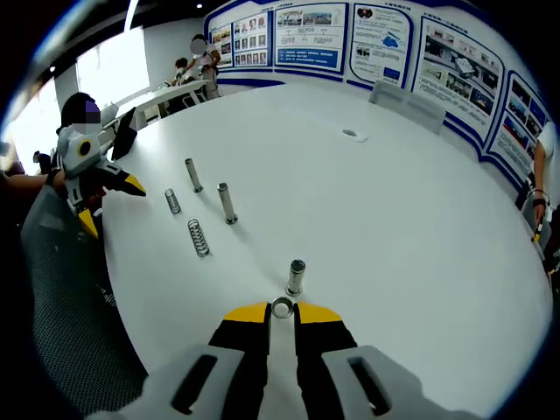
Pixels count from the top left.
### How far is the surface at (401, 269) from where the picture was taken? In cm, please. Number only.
19.1

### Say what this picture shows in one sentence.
A fisheye view of a gripper with yellow fingertips over a white table holding small metal cylinders and coil springs.

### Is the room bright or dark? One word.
Bright

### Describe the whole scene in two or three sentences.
A gripper with yellow-tipped fingers is at the bottom, holding a small metal part over a white table, with a similar gripper at the left. Metal pin-like parts and coil springs stand or lie on the table. People are in the background, and blue-and-white information panels line the wall.

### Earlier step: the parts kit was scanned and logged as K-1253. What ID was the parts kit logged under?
The parts kit was logged as K-1253.

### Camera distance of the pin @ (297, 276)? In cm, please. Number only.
14.0

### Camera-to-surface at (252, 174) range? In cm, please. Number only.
30.4

